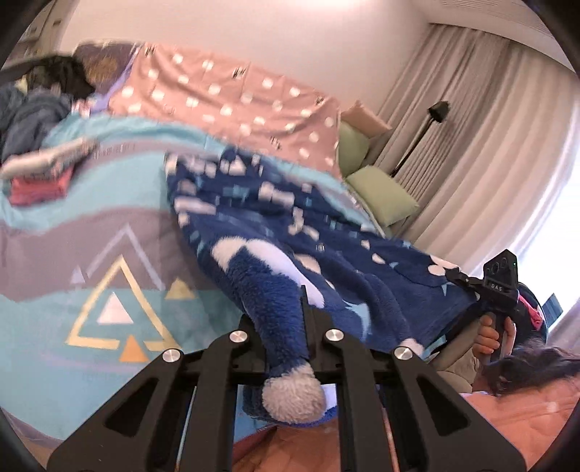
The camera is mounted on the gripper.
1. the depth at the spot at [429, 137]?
1238 mm
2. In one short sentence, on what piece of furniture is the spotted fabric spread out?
The spotted fabric is spread out on a bed.
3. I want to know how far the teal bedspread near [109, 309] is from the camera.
179 mm
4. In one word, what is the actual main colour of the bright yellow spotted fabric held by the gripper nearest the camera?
Navy.
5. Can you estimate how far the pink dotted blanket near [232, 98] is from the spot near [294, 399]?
1343 mm
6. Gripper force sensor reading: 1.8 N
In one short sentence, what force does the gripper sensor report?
The gripper sensor reports a force of 1.8 N.
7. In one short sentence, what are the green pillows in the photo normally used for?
They are normally used to support the head or body while resting.
